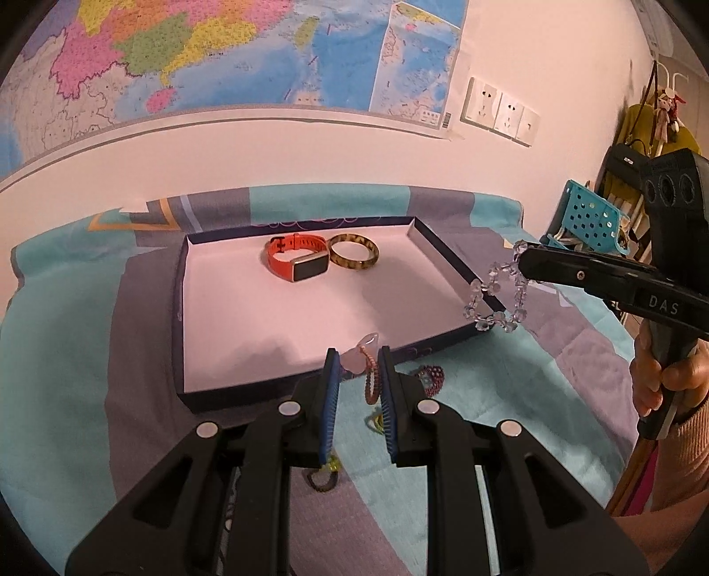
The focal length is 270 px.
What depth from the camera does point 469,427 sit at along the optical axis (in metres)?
0.070

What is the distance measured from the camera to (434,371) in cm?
21.6

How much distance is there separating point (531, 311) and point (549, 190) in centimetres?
58.4

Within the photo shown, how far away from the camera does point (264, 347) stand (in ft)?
0.678

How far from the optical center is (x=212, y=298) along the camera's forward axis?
0.232 metres

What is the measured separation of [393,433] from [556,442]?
8.84 inches

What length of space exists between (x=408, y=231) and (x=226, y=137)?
28.0 cm

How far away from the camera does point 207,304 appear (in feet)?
0.739

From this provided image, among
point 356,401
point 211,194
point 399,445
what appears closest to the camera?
point 399,445

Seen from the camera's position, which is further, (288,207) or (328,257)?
(288,207)

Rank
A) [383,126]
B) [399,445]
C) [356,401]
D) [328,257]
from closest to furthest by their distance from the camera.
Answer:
[399,445] → [356,401] → [328,257] → [383,126]

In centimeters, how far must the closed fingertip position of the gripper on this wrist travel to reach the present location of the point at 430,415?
6.1

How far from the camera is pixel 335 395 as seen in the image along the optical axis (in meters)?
0.097

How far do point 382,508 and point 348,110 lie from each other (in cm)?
42.5

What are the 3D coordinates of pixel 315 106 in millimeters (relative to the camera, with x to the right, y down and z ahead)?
(-53, -233, 295)

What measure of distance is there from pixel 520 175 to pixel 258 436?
0.715 meters

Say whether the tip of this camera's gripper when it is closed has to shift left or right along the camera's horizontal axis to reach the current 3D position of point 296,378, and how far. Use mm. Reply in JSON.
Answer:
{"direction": "left", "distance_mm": 39}

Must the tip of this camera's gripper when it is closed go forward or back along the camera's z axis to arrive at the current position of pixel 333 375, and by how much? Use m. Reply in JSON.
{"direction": "back", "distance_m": 0.029}

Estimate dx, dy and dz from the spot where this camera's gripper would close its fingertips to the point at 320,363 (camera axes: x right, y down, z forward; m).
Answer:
(-0.028, 0.026, 0.078)

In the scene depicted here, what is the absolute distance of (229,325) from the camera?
0.705ft

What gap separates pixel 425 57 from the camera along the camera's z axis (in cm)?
28.9

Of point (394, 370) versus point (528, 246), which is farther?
point (528, 246)

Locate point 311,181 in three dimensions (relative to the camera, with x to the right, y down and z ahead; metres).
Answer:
(-0.065, -0.150, 0.366)

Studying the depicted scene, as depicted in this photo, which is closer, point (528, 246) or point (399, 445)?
point (399, 445)

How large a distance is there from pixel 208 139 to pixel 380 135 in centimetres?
24.2

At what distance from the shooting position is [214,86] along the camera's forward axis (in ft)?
0.729

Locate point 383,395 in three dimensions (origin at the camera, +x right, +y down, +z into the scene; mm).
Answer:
(10, 40, 95)
